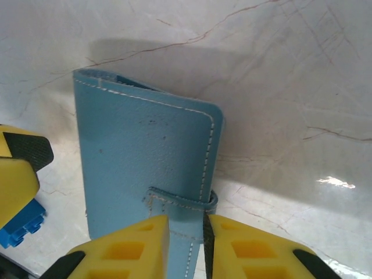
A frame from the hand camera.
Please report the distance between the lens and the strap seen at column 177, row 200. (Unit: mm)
It's 94 mm away.
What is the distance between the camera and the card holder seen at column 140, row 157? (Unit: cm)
I'd say 9.4 cm.
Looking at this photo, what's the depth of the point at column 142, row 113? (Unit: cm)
Depth: 8.5 cm.
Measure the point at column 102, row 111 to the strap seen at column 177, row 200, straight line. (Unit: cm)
I get 4.8 cm.
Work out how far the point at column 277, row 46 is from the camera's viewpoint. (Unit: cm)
Close to 8.0 cm.
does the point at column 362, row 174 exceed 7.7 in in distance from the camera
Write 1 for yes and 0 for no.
0
